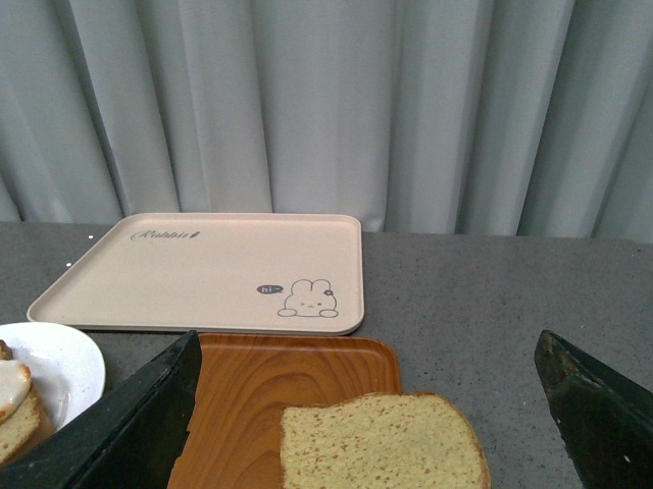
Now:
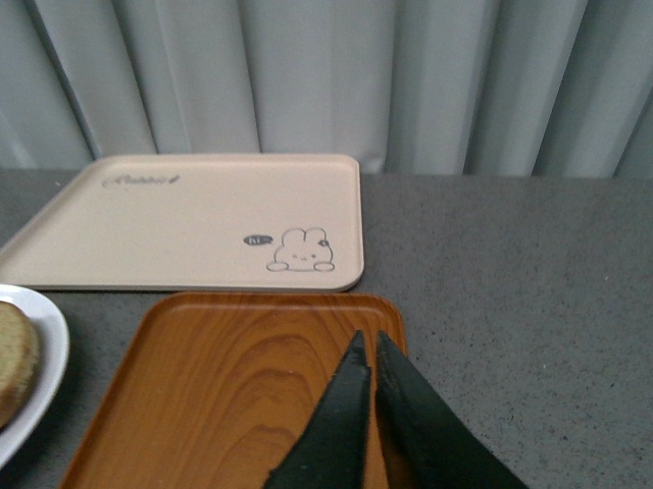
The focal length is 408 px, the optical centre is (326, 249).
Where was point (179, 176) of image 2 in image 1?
[199, 232]
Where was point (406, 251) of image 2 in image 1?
[402, 300]
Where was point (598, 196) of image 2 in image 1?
[576, 253]
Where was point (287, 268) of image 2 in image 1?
[295, 314]
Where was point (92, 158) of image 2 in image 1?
[122, 214]
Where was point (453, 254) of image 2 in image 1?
[444, 303]
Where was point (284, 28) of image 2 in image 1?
[297, 109]
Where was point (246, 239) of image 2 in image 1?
[259, 288]
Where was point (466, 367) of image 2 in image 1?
[455, 403]
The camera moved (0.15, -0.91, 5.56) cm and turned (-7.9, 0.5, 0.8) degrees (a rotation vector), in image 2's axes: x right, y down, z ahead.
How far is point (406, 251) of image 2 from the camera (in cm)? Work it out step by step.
In image 1: (402, 300)
Lens distortion: small
Corrected for the turn = (402, 300) rotated by (7.9, -0.5, -0.8) degrees = (398, 242)
Disparity in y = 242 − 251 = -9 px, too small to triangulate
Depth ≈ 43.9 cm
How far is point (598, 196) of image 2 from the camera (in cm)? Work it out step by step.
In image 1: (576, 253)
Lens distortion: small
Corrected for the turn = (576, 253) rotated by (7.9, -0.5, -0.8) degrees = (573, 193)
Disparity in x = 573 − 598 = -25 px
Pixels from centre = 573 − 326 = 247 px
Depth = (focal length × move right − pixels from centre × move ahead) / disparity = (408 × 0.15 − 247 × 5.56) / (-25) = (61.2 − 1373.32) / (-25) = -1312.12 / (-25) = 52.5 cm
